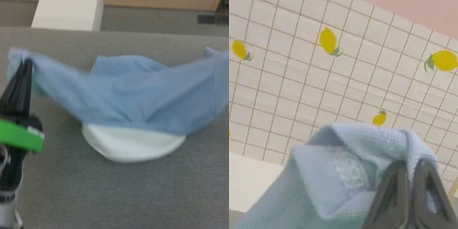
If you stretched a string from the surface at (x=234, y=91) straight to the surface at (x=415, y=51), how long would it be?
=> Just about 445 millimetres.
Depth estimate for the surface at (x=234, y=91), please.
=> The depth is 850 millimetres.
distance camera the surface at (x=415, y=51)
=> About 805 millimetres from the camera.
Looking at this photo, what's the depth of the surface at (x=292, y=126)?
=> Somewhere near 882 millimetres.
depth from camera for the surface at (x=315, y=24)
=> Around 787 millimetres.
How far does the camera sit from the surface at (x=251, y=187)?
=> Roughly 814 millimetres from the viewpoint.
